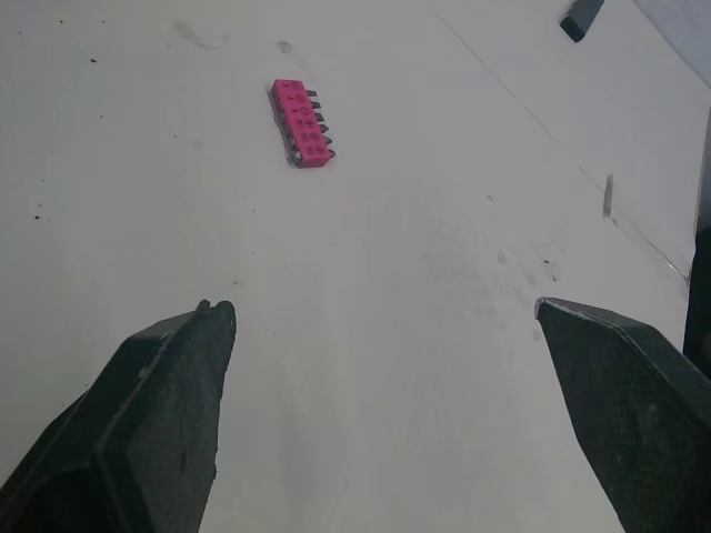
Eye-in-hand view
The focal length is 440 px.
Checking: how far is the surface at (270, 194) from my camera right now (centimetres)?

19.9

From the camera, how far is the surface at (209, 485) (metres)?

0.078

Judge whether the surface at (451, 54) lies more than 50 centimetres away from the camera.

No

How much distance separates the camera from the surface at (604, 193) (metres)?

0.357

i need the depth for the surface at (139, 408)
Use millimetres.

57

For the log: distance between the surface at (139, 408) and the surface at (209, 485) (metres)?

0.030

